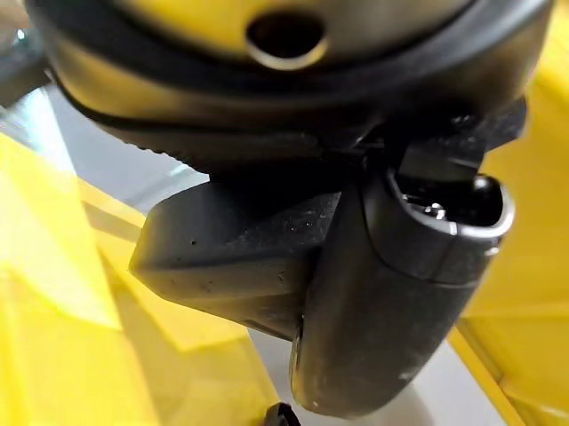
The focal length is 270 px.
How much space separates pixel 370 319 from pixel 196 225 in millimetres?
57

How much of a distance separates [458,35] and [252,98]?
0.116 ft

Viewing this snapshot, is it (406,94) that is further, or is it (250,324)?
(250,324)

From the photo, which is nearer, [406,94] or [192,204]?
[406,94]

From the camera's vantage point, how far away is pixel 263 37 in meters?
0.045

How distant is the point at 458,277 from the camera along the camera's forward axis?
0.184ft

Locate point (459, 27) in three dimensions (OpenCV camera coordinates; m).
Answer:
(0.026, -0.032, 0.042)

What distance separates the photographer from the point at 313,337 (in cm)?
7.7

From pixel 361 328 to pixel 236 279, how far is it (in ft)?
0.122

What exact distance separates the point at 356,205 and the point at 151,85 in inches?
1.83

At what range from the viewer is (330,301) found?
0.069 meters

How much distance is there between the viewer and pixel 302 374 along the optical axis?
0.085 m

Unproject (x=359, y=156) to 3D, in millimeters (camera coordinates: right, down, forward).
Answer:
(14, -16, 62)

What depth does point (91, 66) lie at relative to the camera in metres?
0.047

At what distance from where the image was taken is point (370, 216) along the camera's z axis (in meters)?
0.057

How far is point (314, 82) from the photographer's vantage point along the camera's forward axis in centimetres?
4.9

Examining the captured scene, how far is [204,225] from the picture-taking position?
82mm

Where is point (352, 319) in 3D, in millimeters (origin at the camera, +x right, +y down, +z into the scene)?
(14, 23, 67)

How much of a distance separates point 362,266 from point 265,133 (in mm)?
36

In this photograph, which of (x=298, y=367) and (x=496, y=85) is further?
(x=298, y=367)
